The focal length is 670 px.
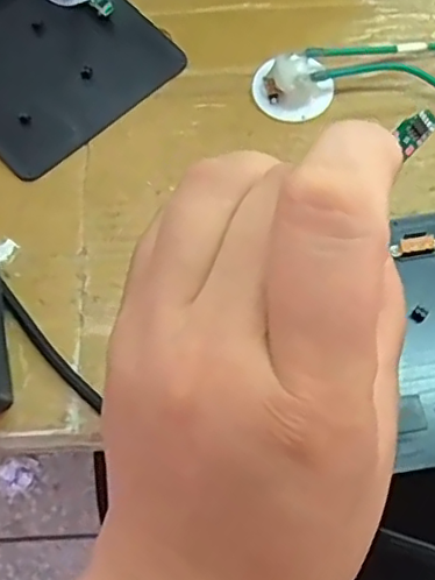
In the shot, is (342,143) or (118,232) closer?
(342,143)

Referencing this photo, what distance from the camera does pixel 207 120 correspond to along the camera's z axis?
0.35m

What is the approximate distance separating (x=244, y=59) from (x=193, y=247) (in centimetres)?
25.0

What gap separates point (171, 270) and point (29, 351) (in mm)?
182

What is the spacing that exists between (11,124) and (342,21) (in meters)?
0.19

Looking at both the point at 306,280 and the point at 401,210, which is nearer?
the point at 306,280

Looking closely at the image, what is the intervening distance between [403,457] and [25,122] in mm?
244

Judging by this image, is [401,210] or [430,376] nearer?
[430,376]

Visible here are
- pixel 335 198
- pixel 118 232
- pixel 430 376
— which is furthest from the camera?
pixel 118 232

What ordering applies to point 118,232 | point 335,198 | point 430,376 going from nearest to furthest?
point 335,198 → point 430,376 → point 118,232

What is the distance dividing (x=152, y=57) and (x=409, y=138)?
21.0cm

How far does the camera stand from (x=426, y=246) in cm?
31.1

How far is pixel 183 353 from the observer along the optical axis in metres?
0.13

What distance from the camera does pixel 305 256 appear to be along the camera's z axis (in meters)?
0.12

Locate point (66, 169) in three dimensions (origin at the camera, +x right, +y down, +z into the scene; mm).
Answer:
(-77, -62, 341)

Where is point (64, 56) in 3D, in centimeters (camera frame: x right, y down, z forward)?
(-8.3, -12.7, 36.0)

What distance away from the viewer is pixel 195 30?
368mm

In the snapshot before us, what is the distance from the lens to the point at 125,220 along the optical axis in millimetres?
330

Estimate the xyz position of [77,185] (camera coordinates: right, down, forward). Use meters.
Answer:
(-0.070, -0.053, 0.338)

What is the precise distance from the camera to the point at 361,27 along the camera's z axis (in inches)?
14.53

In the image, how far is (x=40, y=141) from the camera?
1.134 ft

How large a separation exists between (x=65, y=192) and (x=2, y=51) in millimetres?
91

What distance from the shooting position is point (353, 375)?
0.412 ft
